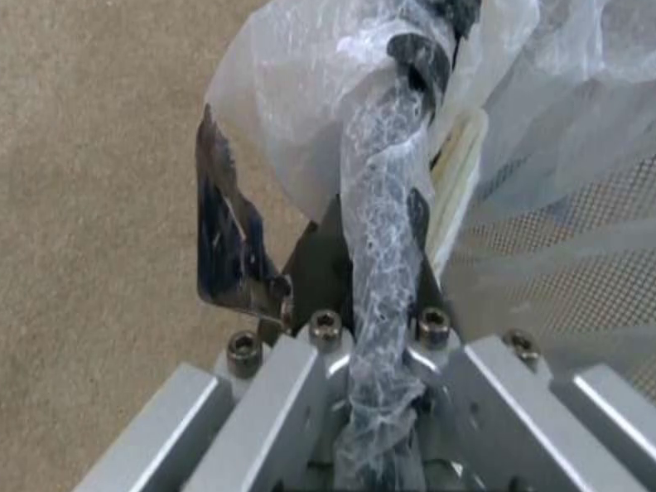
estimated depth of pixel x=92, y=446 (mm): 319
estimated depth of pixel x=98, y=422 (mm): 325
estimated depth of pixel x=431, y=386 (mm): 100
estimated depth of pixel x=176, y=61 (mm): 438
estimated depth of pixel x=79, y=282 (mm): 350
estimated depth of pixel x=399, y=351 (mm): 103
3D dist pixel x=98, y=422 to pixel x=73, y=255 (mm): 113
